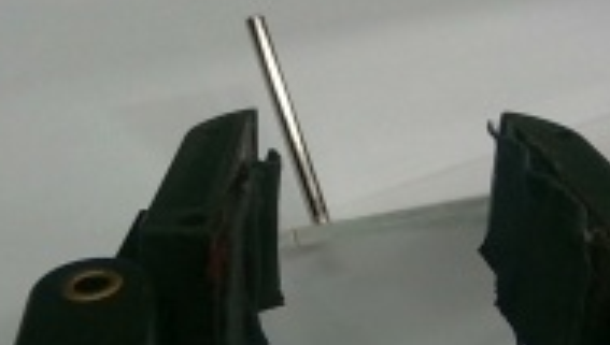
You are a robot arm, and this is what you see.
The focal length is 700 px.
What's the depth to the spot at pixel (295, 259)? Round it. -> 9 inches
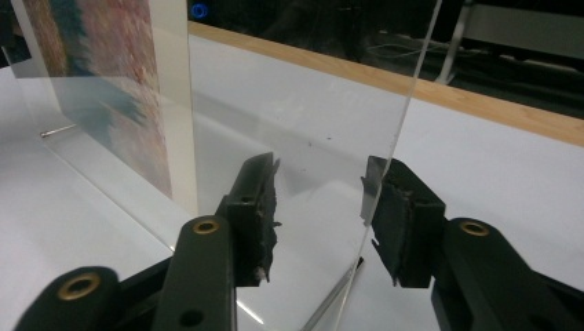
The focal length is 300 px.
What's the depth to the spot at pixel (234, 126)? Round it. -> 5 inches
